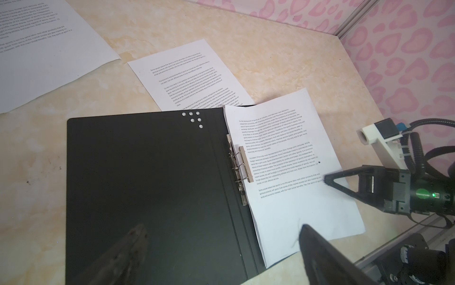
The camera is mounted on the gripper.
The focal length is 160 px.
How far left or right of the fingertips is the metal clip at 246,165? I need it in centimetres. Just the number. Count right as positive. -> 4.9
Is the metal clip at 246,165 beyond where the jaws end up after a 50 cm advance along their pointing direction? Return a boolean. -> false
